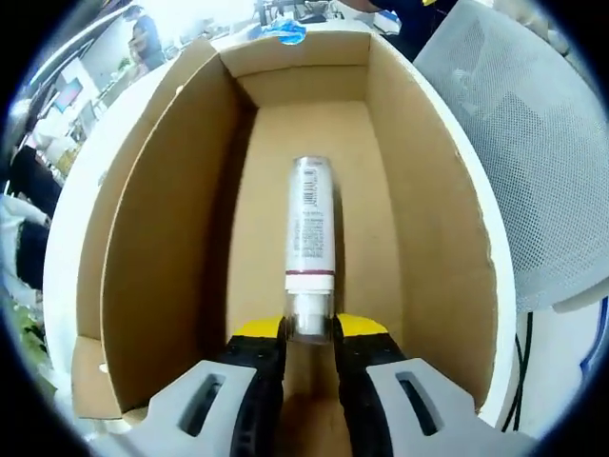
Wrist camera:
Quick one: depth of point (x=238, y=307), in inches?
Its depth is about 5.0 in.
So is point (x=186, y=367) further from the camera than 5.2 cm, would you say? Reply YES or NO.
YES
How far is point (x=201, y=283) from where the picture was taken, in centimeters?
That's 12.7 cm.
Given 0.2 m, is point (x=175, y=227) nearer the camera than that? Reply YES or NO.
YES
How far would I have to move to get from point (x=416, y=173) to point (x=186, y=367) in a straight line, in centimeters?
About 19.0 cm.
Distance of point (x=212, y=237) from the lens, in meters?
About 0.146 m.
